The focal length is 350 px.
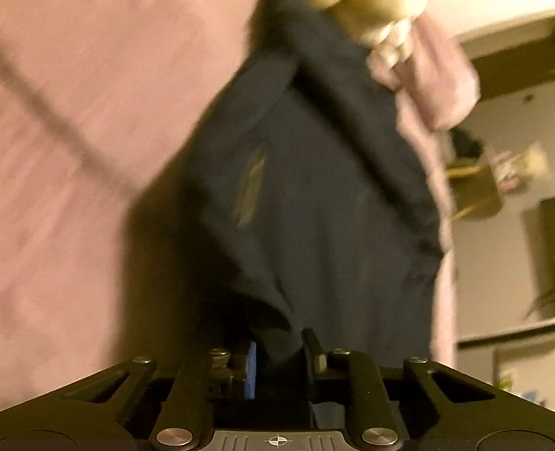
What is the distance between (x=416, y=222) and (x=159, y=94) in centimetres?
46.7

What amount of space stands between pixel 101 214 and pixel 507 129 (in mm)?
3300

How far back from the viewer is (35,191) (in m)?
0.164

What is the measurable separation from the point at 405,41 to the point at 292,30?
2.007ft

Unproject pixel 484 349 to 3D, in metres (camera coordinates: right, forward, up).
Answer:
(1.043, 1.445, -0.603)

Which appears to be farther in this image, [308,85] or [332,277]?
[308,85]

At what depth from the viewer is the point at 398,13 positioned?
1.927 ft

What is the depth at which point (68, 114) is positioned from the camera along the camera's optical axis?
0.180 m

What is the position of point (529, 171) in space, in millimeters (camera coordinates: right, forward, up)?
(1743, 1943, 414)

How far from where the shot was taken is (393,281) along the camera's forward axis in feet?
1.490

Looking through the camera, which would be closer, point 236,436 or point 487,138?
point 236,436

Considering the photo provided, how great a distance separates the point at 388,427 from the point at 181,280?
188 mm

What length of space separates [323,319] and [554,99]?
11.473ft

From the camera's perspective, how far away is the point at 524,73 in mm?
2729

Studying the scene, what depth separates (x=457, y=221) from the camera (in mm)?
2413

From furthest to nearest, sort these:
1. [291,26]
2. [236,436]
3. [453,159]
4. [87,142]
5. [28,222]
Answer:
[453,159], [291,26], [87,142], [28,222], [236,436]

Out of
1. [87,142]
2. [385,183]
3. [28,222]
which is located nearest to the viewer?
[28,222]

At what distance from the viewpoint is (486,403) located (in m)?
0.062

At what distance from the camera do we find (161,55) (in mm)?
254

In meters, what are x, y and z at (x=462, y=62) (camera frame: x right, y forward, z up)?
(0.619, 0.962, 0.565)

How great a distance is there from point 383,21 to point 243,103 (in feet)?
1.711

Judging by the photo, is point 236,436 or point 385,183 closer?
point 236,436

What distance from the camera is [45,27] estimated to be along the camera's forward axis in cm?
16.8
